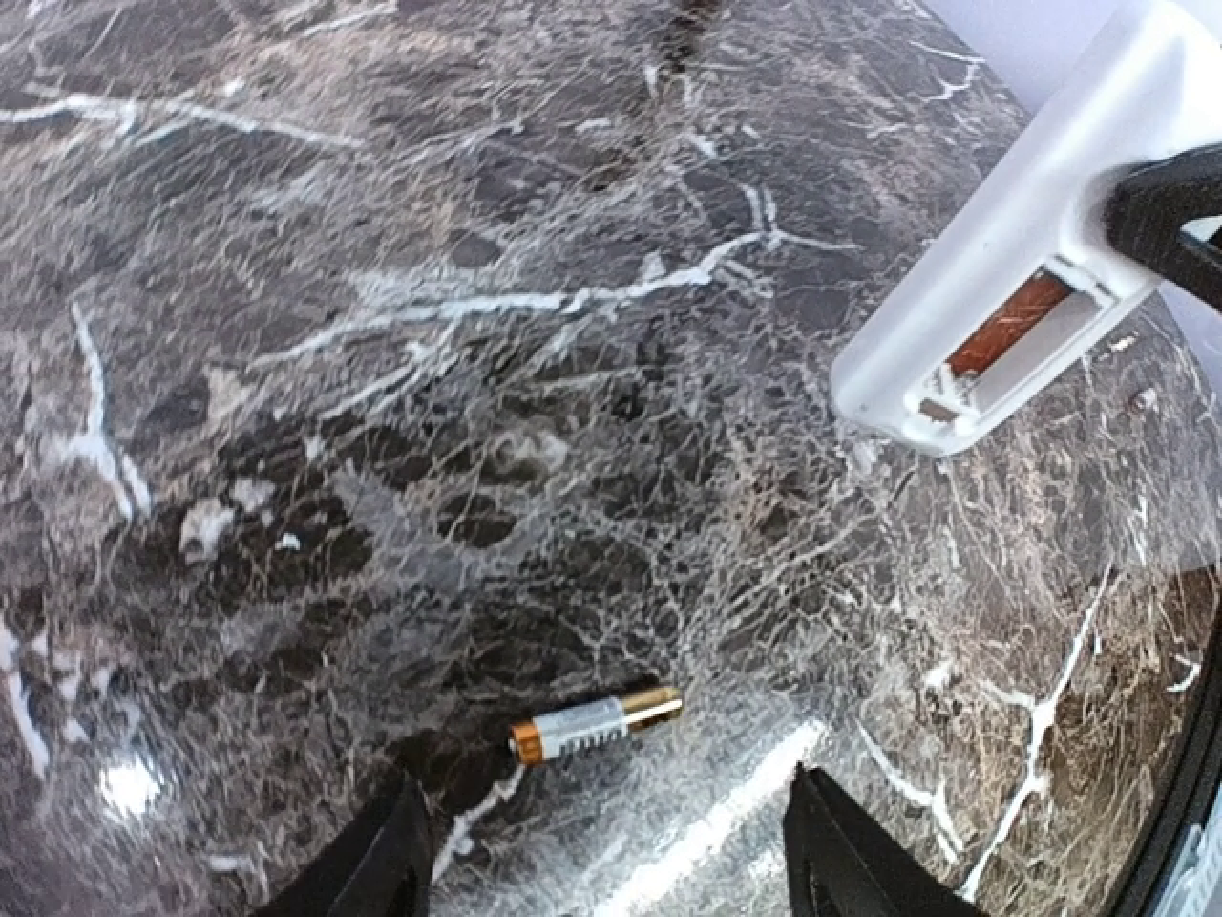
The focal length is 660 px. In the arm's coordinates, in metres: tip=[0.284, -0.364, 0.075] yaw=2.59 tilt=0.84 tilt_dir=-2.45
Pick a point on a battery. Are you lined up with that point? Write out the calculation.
Battery: pixel (592, 725)
Going straight down, the gripper lands at: (524, 770)
Error right in the image ≈ 0.015 m
Error up in the image ≈ 0.012 m
Image right, in the arm's axes = (cos(yaw), sin(yaw)) = (cos(2.59), sin(2.59)) = (-0.852, 0.524)
Image up, in the arm's axes = (-sin(yaw), cos(yaw)) = (-0.524, -0.852)
Move = error right × image right + error up × image up = 0.015 × (-0.852, 0.524) + 0.012 × (-0.524, -0.852) = (-0.019, -0.002) m
Target = tip + move = (0.284, -0.364) + (-0.019, -0.002) = (0.265, -0.366) m
Length of the move = √((-0.019)² + (-0.002)²) = 0.019 m
Lined up (within 0.02 m)? 0.019 < 0.02, so yes
